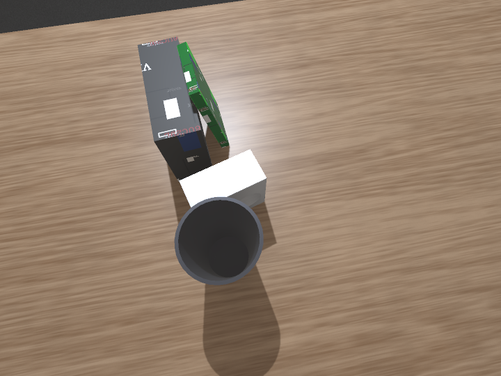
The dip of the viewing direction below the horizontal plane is 67 deg.
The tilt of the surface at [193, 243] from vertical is 7 deg.
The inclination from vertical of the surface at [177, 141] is 0 deg.
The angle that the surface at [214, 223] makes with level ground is 83 deg.
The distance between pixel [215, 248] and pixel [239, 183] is 8 centimeters.
